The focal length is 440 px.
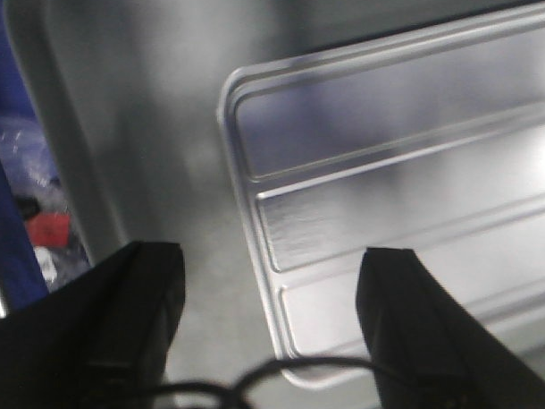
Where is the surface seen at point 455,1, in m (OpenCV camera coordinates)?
(0.070, -0.077, 0.167)

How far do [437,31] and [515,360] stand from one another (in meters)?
0.130

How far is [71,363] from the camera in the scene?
0.073 metres

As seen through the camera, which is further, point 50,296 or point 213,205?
point 213,205

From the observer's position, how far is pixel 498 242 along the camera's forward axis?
0.616ft

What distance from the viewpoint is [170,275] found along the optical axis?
102 millimetres

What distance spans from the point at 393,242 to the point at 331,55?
0.078m

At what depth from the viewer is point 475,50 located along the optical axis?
0.559 ft

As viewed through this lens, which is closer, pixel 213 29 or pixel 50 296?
pixel 50 296

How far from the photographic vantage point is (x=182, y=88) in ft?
0.521

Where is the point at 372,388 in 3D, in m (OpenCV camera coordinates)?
(0.043, 0.079, 0.196)

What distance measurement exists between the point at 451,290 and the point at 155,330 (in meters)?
0.140

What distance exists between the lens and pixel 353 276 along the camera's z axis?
18.2cm

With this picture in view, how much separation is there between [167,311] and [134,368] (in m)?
0.024

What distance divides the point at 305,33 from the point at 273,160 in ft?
0.159

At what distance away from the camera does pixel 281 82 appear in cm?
16.1

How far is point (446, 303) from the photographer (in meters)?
0.092

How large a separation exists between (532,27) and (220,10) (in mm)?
122

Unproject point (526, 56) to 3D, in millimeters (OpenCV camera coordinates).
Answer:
(100, -58, 174)

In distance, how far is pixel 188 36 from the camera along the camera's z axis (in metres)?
0.155

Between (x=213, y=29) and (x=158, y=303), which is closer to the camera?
(x=158, y=303)
